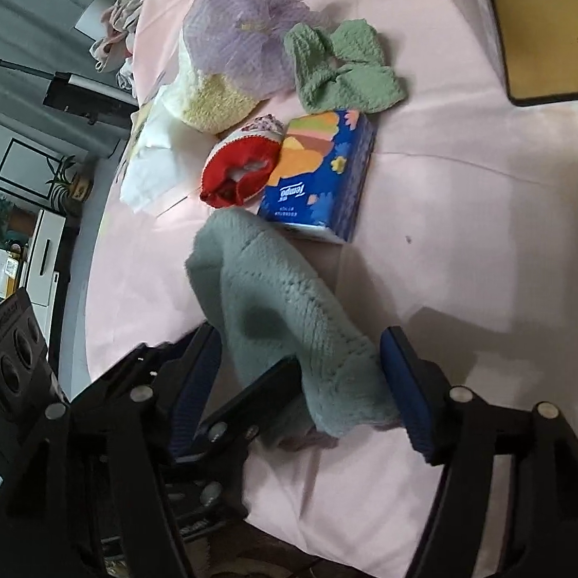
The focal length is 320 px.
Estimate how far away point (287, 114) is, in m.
0.229
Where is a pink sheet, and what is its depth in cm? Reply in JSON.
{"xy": [537, 248], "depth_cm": 11.0}
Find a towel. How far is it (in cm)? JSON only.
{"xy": [362, 84], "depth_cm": 16.3}
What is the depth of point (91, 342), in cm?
31.3
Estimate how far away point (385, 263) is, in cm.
15.0
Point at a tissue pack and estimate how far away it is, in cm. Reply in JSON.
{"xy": [317, 181], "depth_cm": 15.5}
